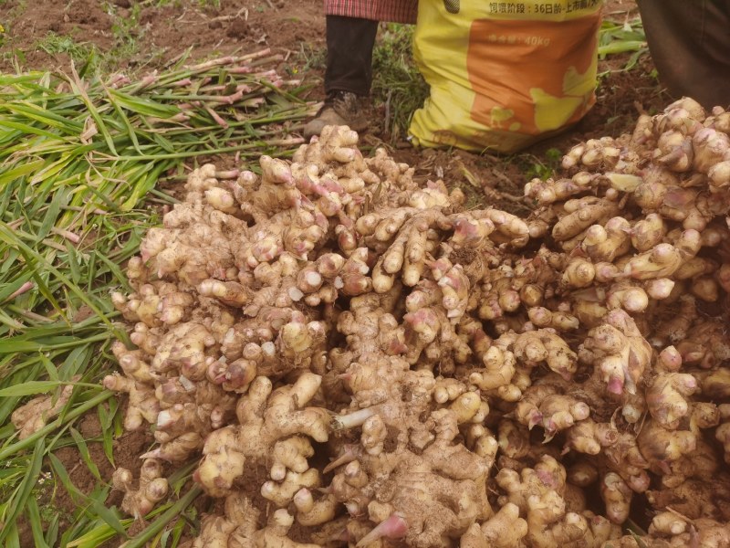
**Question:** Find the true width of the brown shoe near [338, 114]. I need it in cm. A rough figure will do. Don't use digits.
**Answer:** Nine centimetres.

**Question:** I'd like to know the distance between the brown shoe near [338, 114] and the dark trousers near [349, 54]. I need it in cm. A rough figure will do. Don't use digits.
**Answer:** Fourteen centimetres.

